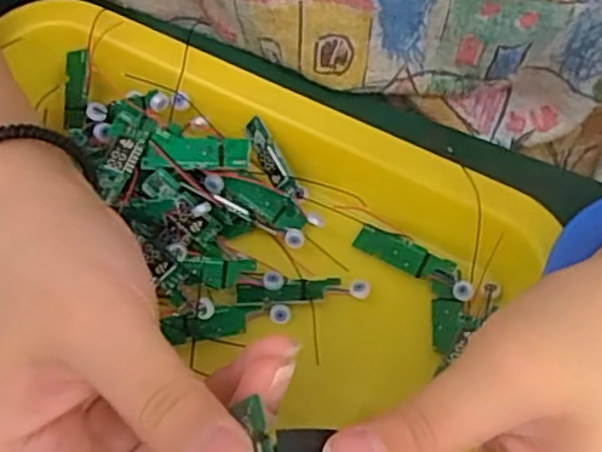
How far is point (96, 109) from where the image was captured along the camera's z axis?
299 mm

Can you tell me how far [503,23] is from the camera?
277mm

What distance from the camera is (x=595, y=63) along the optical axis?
11.60 inches

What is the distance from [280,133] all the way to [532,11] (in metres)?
0.105

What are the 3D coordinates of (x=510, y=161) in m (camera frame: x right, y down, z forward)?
(0.094, -0.028, 0.320)

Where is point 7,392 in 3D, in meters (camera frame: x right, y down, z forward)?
(-0.067, 0.038, 0.161)

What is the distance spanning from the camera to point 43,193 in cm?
18.9

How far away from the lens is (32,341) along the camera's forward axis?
163mm

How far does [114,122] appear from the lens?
0.968 ft

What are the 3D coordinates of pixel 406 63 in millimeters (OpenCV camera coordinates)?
(45, -69, 308)

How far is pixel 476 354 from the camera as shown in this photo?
168mm

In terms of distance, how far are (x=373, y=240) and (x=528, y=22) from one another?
102 millimetres

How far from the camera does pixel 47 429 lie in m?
0.163

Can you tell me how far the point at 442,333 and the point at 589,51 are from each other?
12.9 cm

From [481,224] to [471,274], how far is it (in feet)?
0.071

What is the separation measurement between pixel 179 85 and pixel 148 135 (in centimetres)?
2.4

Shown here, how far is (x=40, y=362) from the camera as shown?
162 mm

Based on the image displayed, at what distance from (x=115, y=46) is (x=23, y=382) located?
0.176 meters
